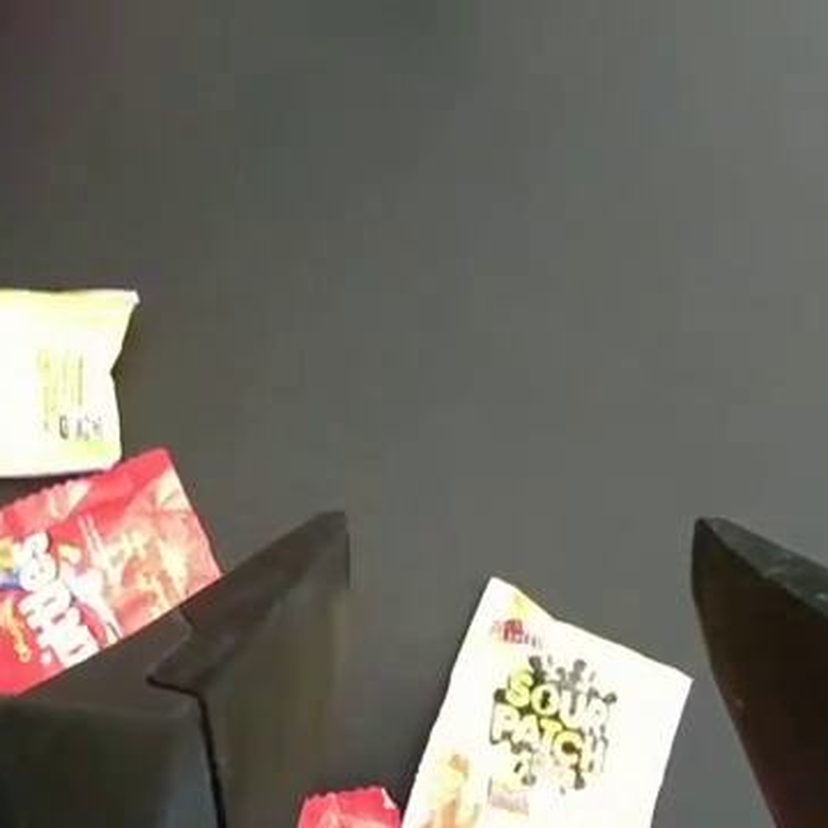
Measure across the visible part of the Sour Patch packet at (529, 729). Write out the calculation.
True size ≈ 7.4 cm
Edge pixels: (443, 700), (663, 774)
Size in pixels = sqrt((663 - 443)^2 + (774 - 700)^2) = 232 px
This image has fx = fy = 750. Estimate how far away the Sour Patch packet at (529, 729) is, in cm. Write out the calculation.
Distance = focal length * true size / size in pixels = 750 * 7.4 / 232 = 23.9 cm
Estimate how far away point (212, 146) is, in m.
0.306
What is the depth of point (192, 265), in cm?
28.3
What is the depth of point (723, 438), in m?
0.293
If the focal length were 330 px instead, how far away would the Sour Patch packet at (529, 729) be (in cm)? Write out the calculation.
Distance = focal length * true size / size in pixels = 330 * 7.4 / 232 = 10.5 cm
